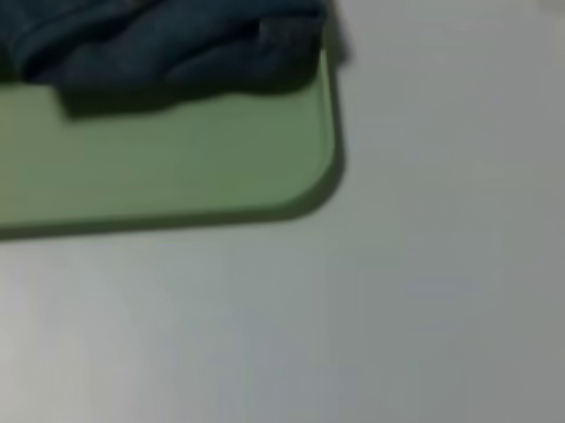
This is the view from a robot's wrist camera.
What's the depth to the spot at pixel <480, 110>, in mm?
It's roughly 461 mm from the lens.
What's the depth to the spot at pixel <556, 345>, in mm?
It's roughly 413 mm from the lens.
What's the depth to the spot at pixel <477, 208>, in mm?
It's roughly 441 mm from the lens.
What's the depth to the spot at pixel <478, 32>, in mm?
It's roughly 477 mm from the lens.
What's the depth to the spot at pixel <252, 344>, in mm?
It's roughly 420 mm from the lens.
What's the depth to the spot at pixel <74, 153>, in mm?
It's roughly 457 mm from the lens.
